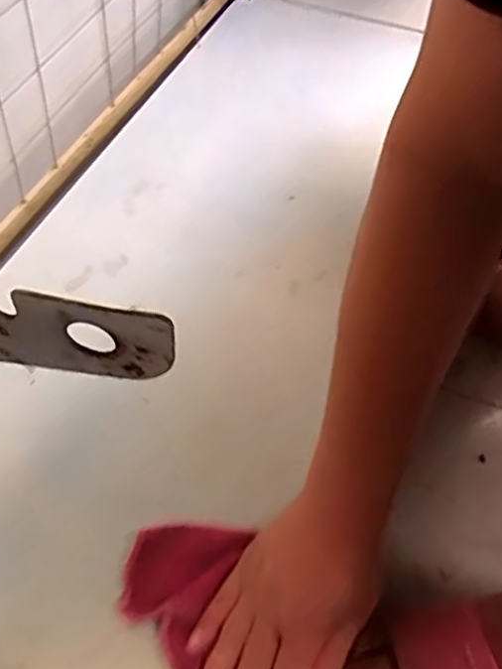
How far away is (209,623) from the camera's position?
408 millimetres

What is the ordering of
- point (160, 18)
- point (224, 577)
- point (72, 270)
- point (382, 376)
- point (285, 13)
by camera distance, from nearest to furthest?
1. point (382, 376)
2. point (224, 577)
3. point (72, 270)
4. point (160, 18)
5. point (285, 13)

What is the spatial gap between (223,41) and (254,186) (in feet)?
0.903

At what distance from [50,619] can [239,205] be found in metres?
0.441

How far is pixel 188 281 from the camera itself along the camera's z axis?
616mm

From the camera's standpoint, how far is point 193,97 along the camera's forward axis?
0.788 meters

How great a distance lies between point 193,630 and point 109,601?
2.65 inches

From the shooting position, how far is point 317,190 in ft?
2.241

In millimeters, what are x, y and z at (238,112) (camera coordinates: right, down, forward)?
(-18, -263, 776)

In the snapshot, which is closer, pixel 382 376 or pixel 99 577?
pixel 382 376

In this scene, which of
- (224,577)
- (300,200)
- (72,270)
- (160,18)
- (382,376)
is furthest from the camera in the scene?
(160,18)

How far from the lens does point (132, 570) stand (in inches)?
16.68

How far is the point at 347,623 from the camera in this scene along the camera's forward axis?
38.4 cm

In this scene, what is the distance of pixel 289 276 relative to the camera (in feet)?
2.036

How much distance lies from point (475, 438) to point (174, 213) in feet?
1.245

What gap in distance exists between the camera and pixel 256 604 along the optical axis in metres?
0.399

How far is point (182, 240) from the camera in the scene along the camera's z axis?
2.132ft

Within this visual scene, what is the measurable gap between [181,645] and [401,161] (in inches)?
12.69

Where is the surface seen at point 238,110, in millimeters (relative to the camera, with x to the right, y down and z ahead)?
(-18, -266, 777)

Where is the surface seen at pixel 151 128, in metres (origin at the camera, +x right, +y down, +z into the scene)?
(-0.119, -0.239, 0.749)

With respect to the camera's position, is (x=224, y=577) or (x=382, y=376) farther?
(x=224, y=577)

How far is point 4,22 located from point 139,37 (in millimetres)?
265

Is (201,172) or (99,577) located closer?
(99,577)
